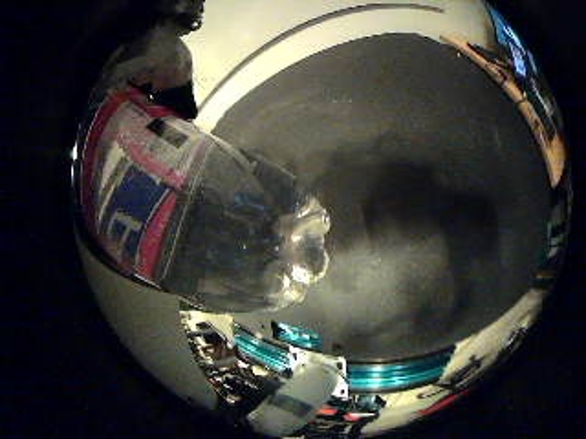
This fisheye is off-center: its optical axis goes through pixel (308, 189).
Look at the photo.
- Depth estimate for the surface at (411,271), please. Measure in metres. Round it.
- Around 0.13 metres.
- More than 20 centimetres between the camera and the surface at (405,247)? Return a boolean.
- False
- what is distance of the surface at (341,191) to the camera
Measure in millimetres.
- Around 205 millimetres.
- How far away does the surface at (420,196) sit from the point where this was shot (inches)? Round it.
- Around 6 inches.
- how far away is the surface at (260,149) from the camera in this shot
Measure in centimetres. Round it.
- Around 34 centimetres.
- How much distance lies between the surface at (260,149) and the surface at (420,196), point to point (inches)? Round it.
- Around 14 inches.
